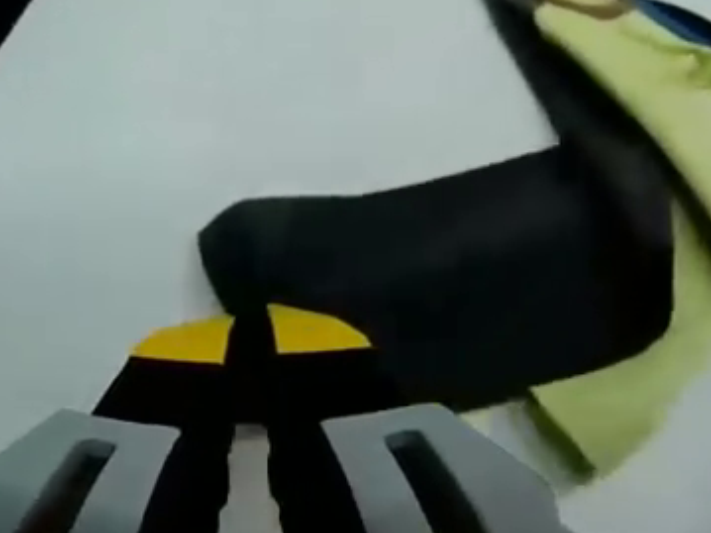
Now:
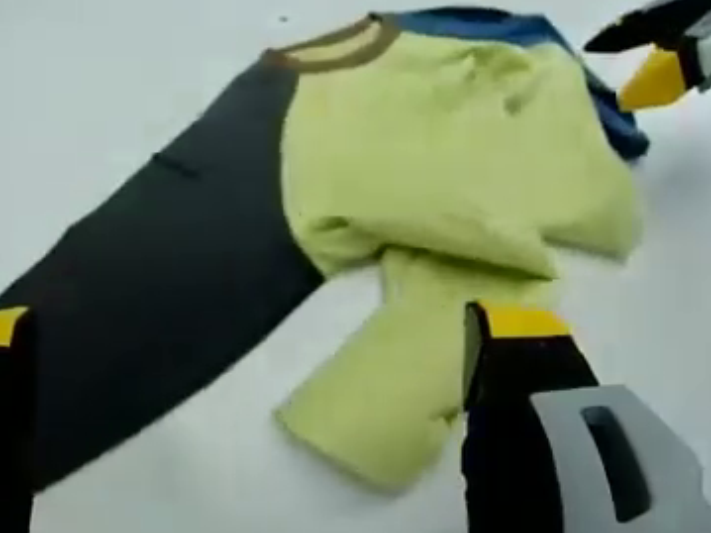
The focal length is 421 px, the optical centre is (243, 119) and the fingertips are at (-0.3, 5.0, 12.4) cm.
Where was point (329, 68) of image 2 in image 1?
[577, 9]
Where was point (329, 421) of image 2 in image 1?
[579, 398]
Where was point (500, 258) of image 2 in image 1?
out of view
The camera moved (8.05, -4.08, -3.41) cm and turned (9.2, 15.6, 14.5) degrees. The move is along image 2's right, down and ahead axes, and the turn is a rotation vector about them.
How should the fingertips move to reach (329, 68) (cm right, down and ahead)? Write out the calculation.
In image 1: (577, 9)
Lens distortion: too large to triangulate
Estimated depth ≈ 34.0 cm
Right of the camera ≈ 7.1 cm
Down from the camera ≈ -4.2 cm
From the fingertips = (right, down, depth) - fingertips = (7.1, -4.2, 34.0) - (-0.3, 5.0, 12.4) = (7.4, -9.2, 21.6) cm
Between the fingers? no
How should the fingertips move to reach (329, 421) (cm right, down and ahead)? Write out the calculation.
In image 1: (579, 398)
Lens distortion: too large to triangulate
Estimated depth ≈ 13.1 cm
Right of the camera ≈ 3.3 cm
Down from the camera ≈ 11.8 cm
From the fingertips = (right, down, depth) - fingertips = (3.3, 11.8, 13.1) - (-0.3, 5.0, 12.4) = (3.6, 6.8, 0.7) cm
Between the fingers? no
